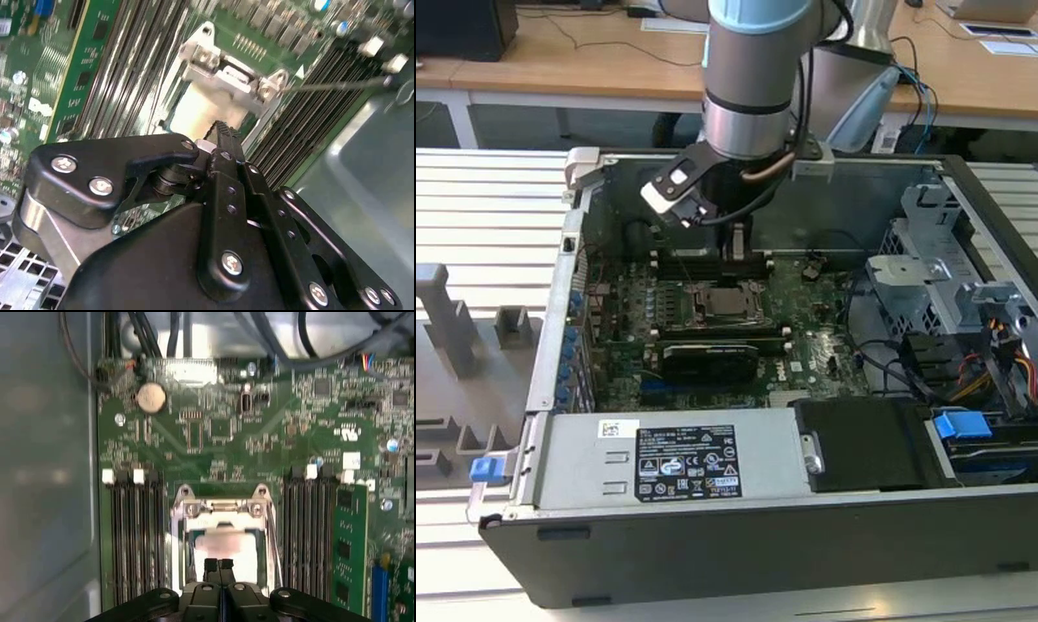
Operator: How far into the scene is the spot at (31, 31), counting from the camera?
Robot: 144 millimetres, roughly.
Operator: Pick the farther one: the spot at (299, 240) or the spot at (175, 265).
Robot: The spot at (299, 240) is farther.
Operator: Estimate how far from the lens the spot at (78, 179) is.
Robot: The spot at (78, 179) sits about 67 millimetres away.
